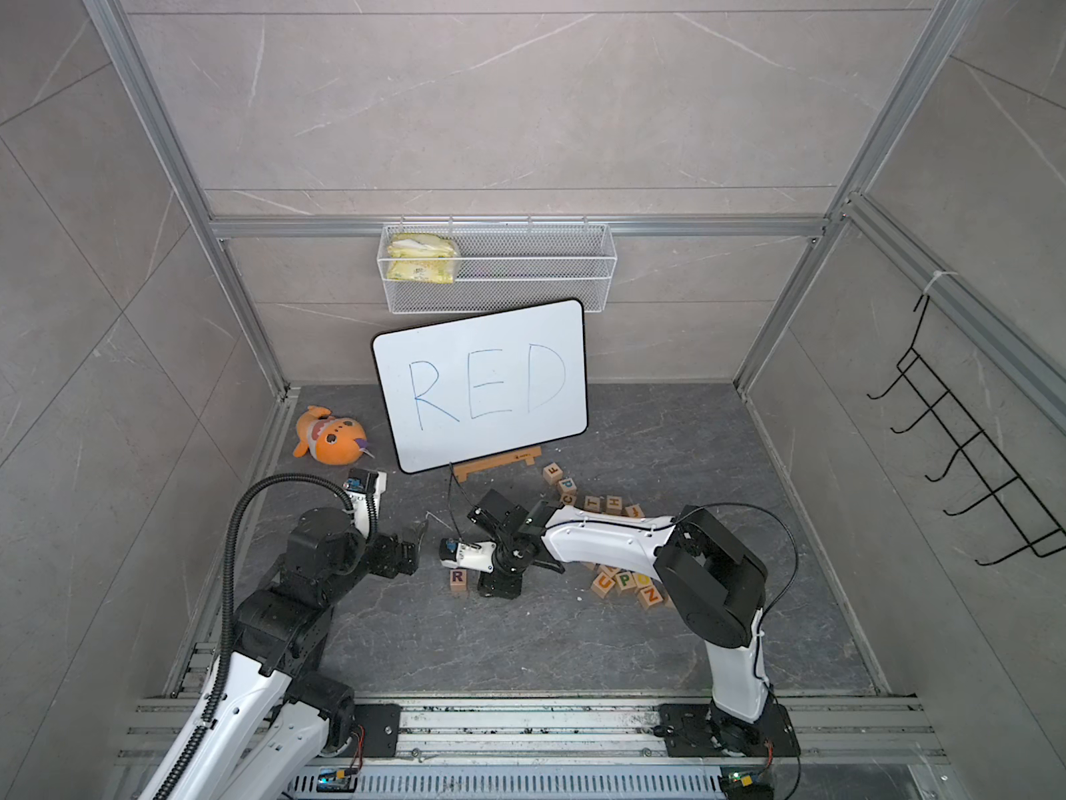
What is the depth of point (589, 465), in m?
1.082
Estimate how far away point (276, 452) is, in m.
1.129
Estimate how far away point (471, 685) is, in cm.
79.7
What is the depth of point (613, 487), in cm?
104.3
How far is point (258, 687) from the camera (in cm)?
46.1
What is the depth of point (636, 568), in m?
0.566
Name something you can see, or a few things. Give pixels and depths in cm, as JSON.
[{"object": "metal base rail", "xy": [392, 740], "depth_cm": 74.5}, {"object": "wooden block letter U", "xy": [603, 584], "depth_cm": 87.5}, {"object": "wooden easel stand", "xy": [530, 456], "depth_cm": 104.0}, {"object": "orange plush toy", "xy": [335, 441], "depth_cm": 101.2}, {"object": "white dry-erase board", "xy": [464, 389], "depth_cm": 95.3}]
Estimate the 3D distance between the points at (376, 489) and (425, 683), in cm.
37.8
